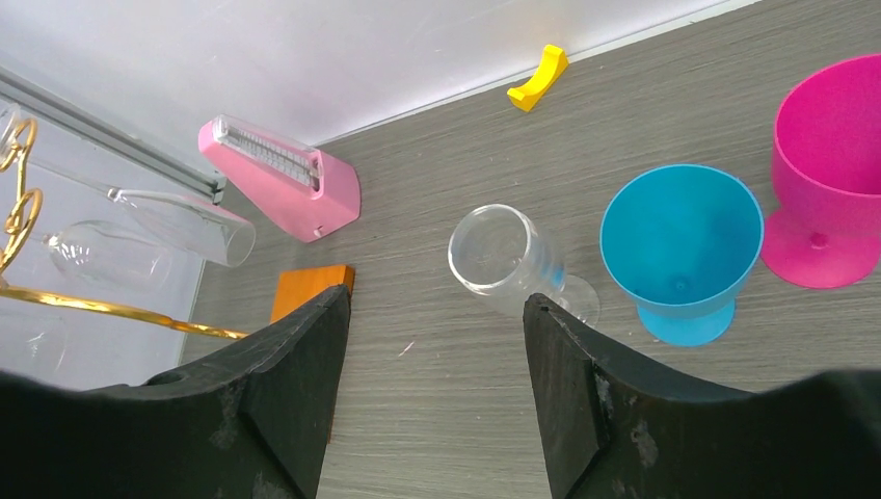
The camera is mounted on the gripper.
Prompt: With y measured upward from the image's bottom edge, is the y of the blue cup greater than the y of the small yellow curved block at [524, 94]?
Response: no

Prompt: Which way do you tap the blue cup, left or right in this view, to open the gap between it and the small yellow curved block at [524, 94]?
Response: right

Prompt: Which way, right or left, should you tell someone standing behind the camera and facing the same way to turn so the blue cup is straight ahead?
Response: right

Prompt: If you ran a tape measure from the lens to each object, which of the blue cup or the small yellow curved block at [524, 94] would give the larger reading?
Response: the small yellow curved block

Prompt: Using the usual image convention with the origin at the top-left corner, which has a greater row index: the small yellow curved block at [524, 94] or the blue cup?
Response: the blue cup

